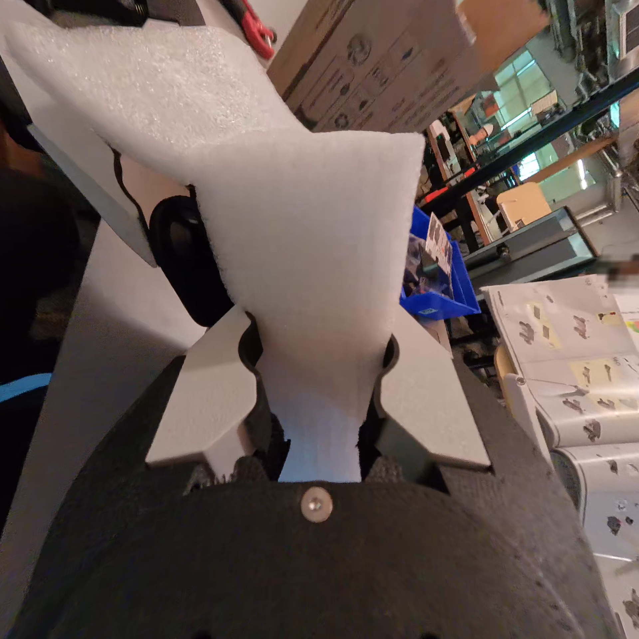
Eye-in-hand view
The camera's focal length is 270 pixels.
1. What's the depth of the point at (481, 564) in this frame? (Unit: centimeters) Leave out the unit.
4.3
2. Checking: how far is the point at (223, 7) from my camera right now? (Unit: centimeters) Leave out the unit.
52.0
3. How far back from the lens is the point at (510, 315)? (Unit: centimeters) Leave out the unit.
44.3
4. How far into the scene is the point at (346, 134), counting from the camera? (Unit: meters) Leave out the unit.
0.071
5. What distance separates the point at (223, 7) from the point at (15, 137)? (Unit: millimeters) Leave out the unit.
630
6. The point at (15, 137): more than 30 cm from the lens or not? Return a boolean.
False
